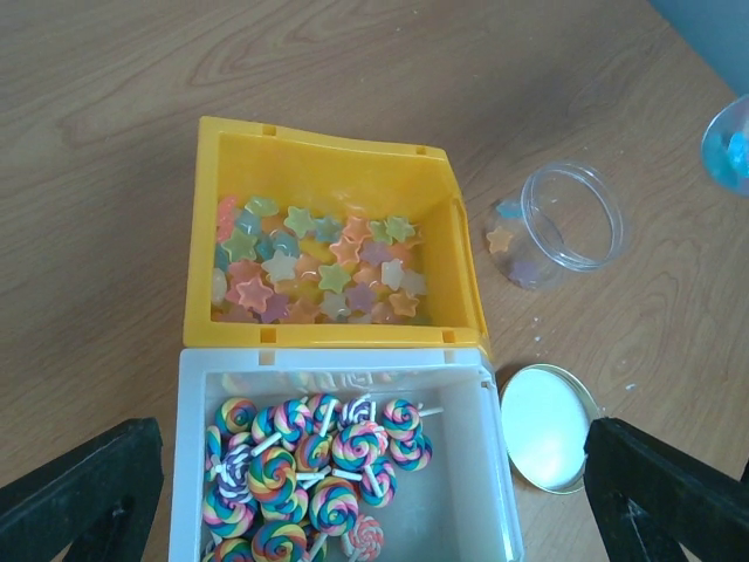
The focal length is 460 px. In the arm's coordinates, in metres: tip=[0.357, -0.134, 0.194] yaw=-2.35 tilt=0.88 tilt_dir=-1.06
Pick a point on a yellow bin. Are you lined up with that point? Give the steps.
Yellow bin: pixel (329, 234)
Going straight down, the gripper lands at: (275, 465)
Offset right in the image ≈ 0.026 m
Offset up in the image ≈ 0.146 m
Image right, in the arm's axes = (cos(yaw), sin(yaw)) = (cos(-2.35), sin(-2.35)) = (-0.703, -0.711)
Image up, in the arm's axes = (-sin(yaw), cos(yaw)) = (0.711, -0.703)
Move = offset right · image right + offset up · image up = 0.026 · (-0.703, -0.711) + 0.146 · (0.711, -0.703) = (0.086, -0.121) m
New position = tip + move = (0.357, -0.134) + (0.086, -0.121) = (0.443, -0.255) m
Length of the move = √(0.086² + (-0.121)²) = 0.148 m
Lined up (within 0.02 m)? 0.148 ≥ 0.02, so no
